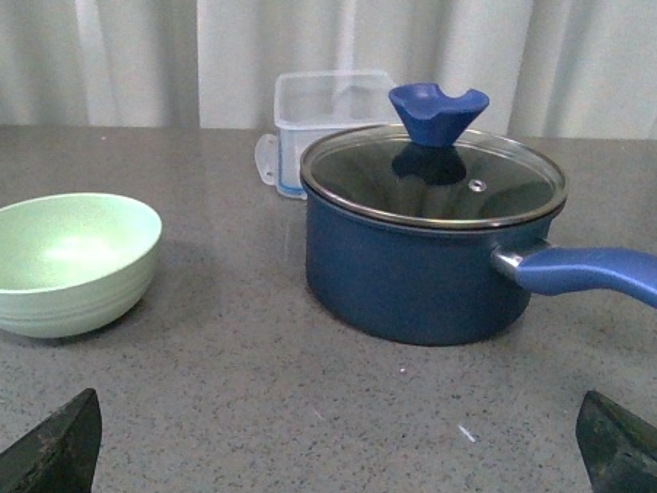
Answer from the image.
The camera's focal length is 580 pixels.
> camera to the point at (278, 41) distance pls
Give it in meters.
0.683 m.
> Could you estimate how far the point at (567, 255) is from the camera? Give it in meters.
0.290 m.
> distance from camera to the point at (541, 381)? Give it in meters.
0.330 m.
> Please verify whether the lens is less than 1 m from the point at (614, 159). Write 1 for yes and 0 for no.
1
